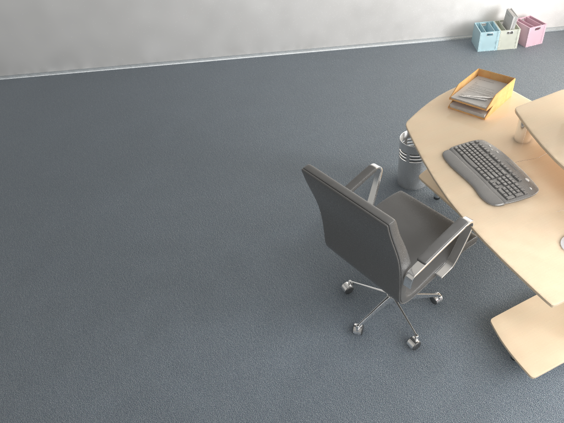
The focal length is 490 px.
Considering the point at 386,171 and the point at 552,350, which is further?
the point at 386,171

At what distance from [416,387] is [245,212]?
5.41ft

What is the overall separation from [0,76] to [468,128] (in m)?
5.29

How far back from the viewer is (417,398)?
91.8 inches

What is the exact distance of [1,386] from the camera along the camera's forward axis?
8.66 feet

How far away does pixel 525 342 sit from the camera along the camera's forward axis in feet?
7.66

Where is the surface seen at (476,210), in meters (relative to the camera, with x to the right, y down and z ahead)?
(0.87, 0.00, 2.18)

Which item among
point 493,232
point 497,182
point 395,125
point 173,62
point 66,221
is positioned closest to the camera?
point 493,232

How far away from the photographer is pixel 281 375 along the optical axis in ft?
8.19

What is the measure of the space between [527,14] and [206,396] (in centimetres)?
473

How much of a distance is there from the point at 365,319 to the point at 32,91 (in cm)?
454

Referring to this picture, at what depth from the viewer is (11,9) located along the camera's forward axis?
200 inches

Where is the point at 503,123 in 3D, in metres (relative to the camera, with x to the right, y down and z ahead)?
(1.20, -0.48, 2.65)

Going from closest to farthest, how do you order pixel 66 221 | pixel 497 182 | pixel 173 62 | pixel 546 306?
pixel 497 182 < pixel 546 306 < pixel 66 221 < pixel 173 62

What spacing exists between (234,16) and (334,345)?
3.73m

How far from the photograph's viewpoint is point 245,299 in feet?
9.45

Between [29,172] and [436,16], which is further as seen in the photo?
[436,16]

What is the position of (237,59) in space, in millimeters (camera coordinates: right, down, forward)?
(-487, -1645, 5295)

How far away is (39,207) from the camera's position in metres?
3.76

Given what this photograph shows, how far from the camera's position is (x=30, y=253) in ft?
11.1

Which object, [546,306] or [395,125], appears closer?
[546,306]

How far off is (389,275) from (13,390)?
208 centimetres

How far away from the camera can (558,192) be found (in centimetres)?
221
